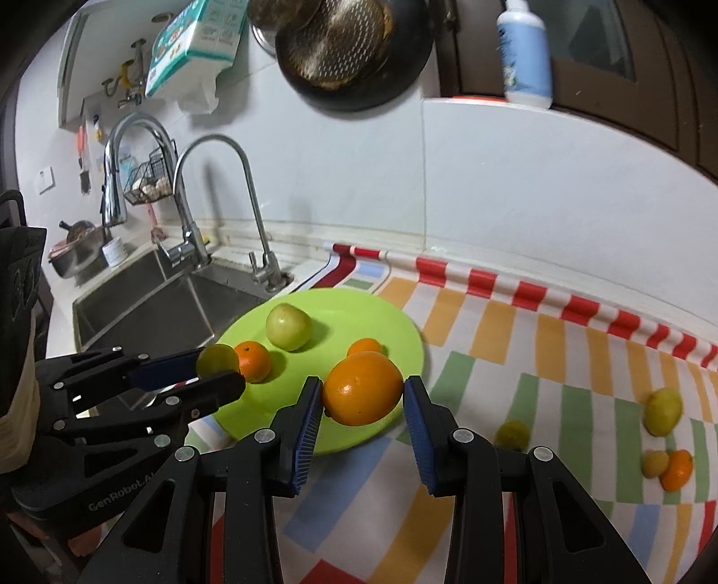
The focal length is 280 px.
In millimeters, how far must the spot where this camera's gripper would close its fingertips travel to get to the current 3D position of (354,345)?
123

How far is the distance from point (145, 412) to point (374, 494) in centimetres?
15.7

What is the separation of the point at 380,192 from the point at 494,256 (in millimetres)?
176

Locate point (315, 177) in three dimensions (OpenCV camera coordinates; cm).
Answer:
(-7.5, -20.8, 39.8)

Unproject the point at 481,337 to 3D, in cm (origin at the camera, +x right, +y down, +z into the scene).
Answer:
(13.1, 3.1, 28.5)

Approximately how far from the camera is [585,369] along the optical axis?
0.734ft

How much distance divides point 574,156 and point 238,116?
53.5 centimetres

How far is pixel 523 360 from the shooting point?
0.824ft

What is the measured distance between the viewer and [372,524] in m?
0.15

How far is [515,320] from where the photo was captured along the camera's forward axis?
0.986ft

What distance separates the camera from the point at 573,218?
24.0 centimetres

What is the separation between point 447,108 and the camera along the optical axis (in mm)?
246

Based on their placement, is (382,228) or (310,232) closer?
(382,228)

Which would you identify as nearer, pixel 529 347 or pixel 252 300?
pixel 529 347

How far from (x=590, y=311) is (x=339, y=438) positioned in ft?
1.05

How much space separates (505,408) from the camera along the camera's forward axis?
210 mm

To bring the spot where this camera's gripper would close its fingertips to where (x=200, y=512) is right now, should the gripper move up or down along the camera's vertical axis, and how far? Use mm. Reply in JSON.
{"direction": "down", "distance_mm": 18}

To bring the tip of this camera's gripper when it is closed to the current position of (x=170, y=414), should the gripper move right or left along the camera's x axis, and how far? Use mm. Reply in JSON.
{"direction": "left", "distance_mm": 83}

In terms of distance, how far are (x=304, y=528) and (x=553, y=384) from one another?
25.4cm

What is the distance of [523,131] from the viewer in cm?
21.9

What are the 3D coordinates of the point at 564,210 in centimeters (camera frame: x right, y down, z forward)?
(23.3, -11.4, 24.2)

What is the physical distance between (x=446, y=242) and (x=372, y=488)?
30.4 cm

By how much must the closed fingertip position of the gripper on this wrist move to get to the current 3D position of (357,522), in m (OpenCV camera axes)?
(-0.005, 0.110, 0.020)

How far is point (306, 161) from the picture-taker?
386mm

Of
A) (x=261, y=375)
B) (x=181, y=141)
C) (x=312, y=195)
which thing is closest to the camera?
(x=261, y=375)

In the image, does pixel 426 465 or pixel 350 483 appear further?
pixel 350 483

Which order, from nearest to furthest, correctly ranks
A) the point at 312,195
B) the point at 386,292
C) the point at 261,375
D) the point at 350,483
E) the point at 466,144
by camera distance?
the point at 350,483 < the point at 261,375 < the point at 466,144 < the point at 386,292 < the point at 312,195
